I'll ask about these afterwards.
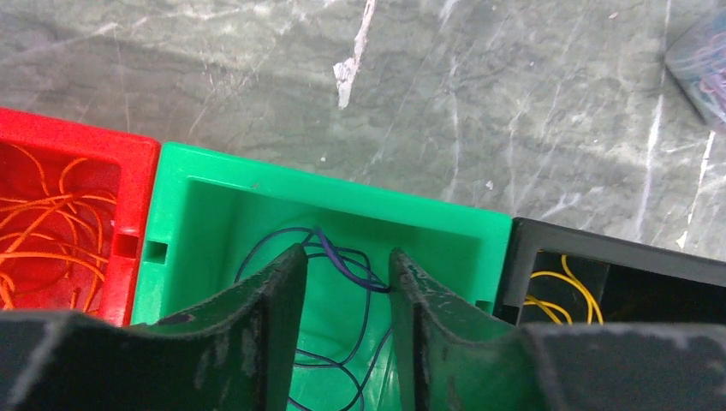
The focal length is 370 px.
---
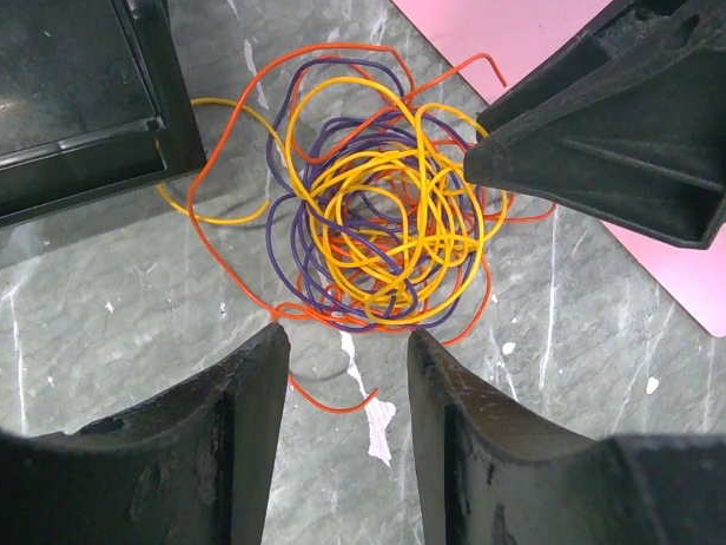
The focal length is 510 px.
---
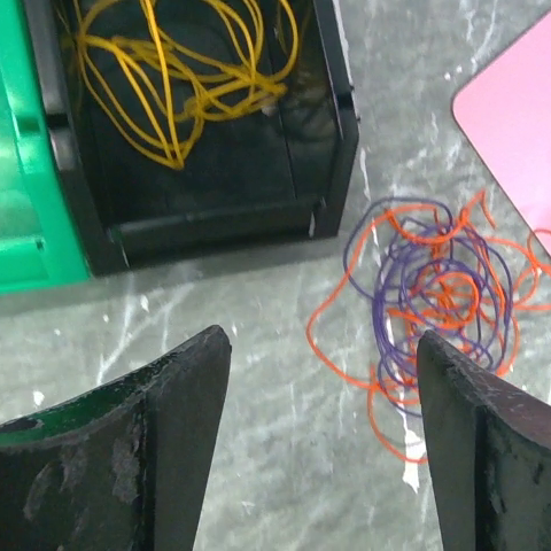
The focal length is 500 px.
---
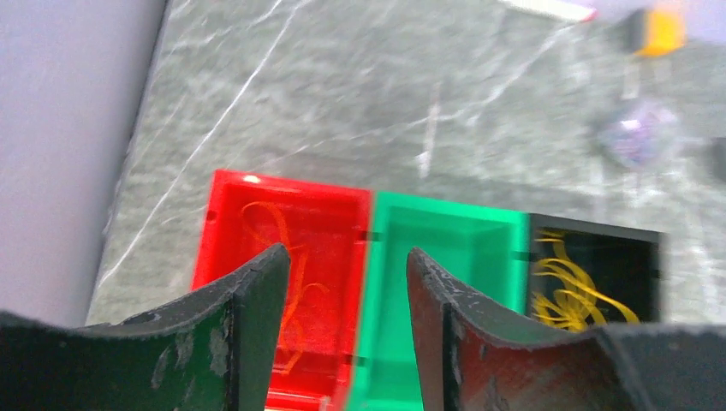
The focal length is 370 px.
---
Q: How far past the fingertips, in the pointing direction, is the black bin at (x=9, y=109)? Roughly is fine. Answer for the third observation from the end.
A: The black bin at (x=9, y=109): 4 inches.
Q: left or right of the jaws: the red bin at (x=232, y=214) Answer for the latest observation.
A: I'm going with left.
